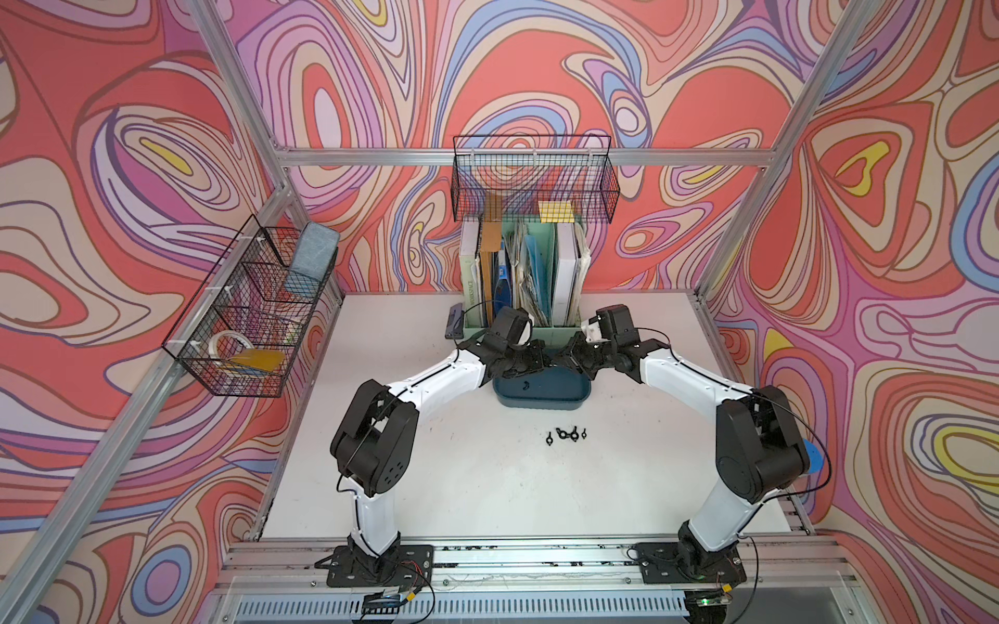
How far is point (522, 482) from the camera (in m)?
0.86
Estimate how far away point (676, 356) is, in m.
0.64
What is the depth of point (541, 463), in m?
0.89
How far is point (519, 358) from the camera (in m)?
0.78
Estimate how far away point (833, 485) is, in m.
0.78
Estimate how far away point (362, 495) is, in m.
0.53
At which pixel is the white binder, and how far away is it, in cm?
(565, 258), 93.7 cm
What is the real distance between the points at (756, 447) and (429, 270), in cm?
96.3
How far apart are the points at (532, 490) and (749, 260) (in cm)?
84.0
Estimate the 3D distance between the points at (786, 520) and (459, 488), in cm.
70.2
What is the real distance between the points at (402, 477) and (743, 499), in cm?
45.7
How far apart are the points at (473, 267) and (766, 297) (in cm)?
74.4
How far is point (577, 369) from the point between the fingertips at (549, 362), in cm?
7.8
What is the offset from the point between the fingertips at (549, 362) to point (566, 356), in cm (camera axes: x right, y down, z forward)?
2.6, -2.0, -8.5
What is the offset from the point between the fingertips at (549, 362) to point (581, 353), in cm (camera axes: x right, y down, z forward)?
5.8, -2.6, -8.0
